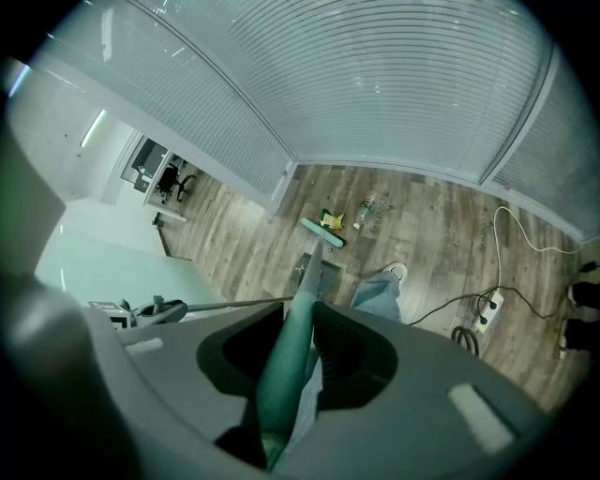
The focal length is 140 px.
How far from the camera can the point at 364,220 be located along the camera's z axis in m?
0.733

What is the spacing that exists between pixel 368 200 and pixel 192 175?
3.488 m

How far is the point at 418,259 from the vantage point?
1.827ft

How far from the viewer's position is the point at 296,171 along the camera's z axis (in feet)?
3.531

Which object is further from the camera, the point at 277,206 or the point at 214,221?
the point at 214,221

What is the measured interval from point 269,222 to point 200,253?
1.076 metres

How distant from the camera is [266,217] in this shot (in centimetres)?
108.1

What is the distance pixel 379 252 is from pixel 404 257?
0.416ft

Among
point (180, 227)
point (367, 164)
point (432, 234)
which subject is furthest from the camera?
point (180, 227)

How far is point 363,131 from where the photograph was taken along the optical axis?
0.601m

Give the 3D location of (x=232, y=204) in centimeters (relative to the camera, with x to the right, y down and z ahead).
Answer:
(-71.5, -32.6, 138.8)

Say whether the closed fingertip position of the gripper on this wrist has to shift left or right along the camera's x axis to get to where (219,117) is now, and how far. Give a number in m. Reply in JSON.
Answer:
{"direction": "left", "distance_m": 0.398}

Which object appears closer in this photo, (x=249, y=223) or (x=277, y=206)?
(x=277, y=206)

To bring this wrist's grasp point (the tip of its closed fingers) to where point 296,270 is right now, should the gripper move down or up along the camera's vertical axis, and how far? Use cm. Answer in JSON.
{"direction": "down", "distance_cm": 15.5}

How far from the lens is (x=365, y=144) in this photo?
683 millimetres

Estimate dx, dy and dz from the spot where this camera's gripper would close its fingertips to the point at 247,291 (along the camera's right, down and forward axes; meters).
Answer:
(-0.377, 0.354, 0.863)

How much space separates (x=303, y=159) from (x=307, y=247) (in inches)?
27.24

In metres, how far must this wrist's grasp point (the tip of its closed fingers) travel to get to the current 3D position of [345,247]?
0.685

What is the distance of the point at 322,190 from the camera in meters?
0.910

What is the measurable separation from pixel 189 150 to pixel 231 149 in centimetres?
23.3

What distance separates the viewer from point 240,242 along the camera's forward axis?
1.150 meters

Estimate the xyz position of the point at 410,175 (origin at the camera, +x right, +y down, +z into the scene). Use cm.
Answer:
(63.9, -35.0, 66.6)

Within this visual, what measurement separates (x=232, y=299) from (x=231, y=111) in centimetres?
128.0

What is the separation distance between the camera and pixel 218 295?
3.653ft

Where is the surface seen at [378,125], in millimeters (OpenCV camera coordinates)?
(374, -530, 524)

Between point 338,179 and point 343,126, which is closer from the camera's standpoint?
point 343,126

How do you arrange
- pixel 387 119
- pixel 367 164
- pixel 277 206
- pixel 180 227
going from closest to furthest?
pixel 387 119, pixel 367 164, pixel 277 206, pixel 180 227
